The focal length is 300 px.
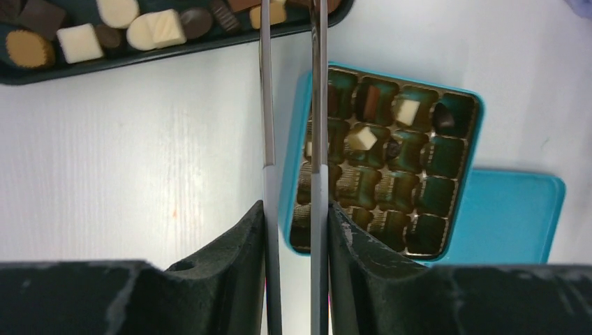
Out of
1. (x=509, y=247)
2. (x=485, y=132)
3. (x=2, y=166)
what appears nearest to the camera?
(x=2, y=166)

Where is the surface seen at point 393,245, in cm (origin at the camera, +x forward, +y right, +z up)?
(32.2, 9.9, -8.2)

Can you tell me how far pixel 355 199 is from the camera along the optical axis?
314mm

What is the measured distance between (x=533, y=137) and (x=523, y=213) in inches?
4.01

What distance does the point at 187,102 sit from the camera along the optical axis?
297 millimetres

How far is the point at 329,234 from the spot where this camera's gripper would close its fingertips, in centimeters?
3.8

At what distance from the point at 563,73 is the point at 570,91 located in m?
0.026

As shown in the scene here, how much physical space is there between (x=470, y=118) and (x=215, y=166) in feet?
0.874

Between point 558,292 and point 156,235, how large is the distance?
0.341m

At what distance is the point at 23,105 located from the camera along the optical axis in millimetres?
271

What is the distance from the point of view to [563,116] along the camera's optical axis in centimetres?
38.6

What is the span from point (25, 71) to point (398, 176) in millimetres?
355

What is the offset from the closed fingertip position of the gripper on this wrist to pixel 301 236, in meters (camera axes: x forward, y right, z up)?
(0.157, 0.003, -0.051)

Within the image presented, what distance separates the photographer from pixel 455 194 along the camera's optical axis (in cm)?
31.6

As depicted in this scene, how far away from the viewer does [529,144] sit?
15.12 inches

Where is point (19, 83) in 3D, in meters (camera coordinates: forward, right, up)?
(0.249, -0.234, 0.071)

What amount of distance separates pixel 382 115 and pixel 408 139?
3.7cm

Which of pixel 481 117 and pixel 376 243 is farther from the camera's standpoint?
pixel 481 117

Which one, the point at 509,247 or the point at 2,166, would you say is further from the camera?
the point at 509,247

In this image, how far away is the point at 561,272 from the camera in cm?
3.4

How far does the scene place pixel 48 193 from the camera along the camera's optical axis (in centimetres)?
28.9

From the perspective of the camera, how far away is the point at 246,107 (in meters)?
0.309

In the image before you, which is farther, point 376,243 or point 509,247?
point 509,247

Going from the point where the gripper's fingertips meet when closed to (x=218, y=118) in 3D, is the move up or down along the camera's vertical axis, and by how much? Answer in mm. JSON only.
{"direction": "up", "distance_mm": 70}

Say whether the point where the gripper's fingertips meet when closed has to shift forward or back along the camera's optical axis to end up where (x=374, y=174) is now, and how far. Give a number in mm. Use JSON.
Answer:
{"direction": "forward", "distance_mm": 163}

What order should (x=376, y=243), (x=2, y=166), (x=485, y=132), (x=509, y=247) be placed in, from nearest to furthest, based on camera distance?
(x=376, y=243), (x=2, y=166), (x=485, y=132), (x=509, y=247)

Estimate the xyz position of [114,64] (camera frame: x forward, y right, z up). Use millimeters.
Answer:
(258, -161, 90)
